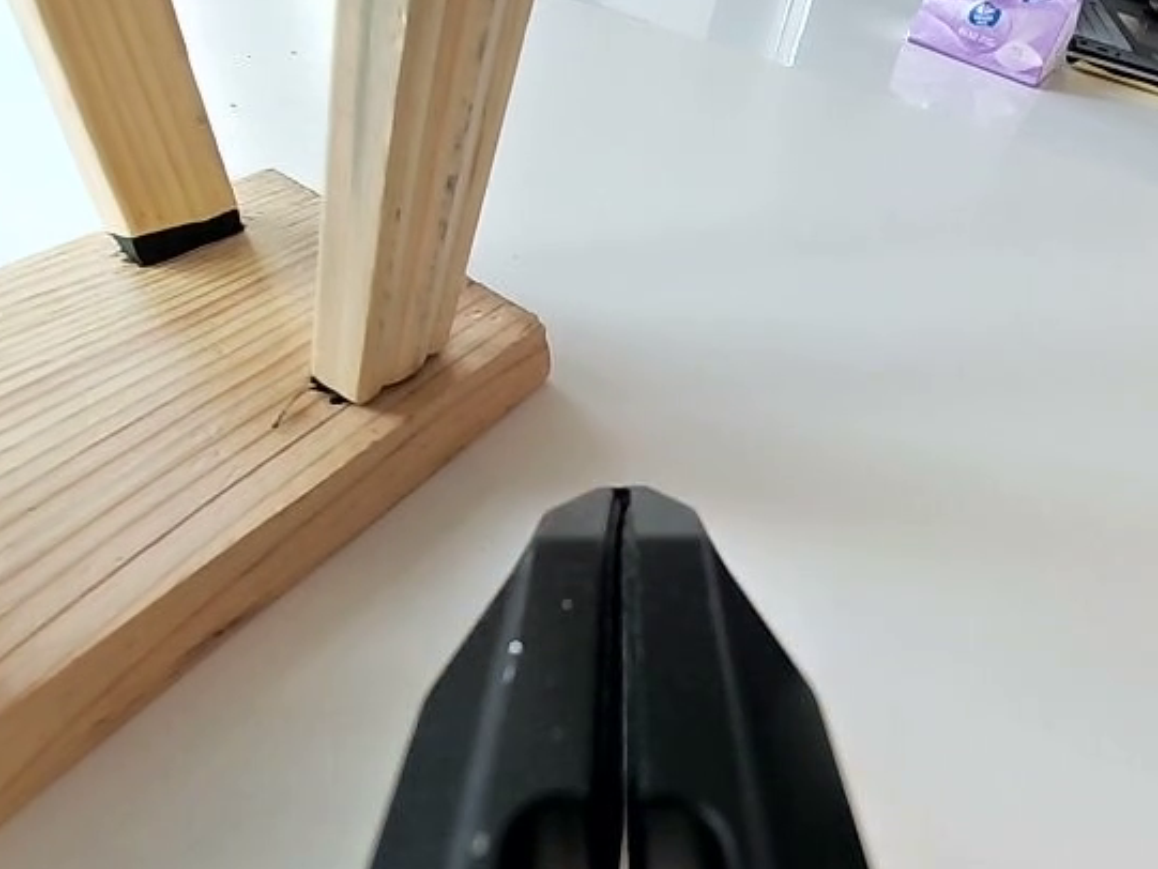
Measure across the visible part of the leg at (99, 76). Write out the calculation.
Real span ~ 3.6 cm
Edge pixels: (52, 95), (184, 43)
Span in pixels = sqrt((184 - 52)**2 + (95 - 43)**2) = 142 px
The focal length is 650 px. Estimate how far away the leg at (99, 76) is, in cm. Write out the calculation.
Distance = focal length * real span / span in pixels = 650 * 3.6 / 142 = 16.5 cm
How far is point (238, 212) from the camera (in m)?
0.213
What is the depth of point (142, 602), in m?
0.129
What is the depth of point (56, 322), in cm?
17.6
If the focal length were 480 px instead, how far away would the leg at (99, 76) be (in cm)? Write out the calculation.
Distance = focal length * real span / span in pixels = 480 * 3.6 / 142 = 12.2 cm
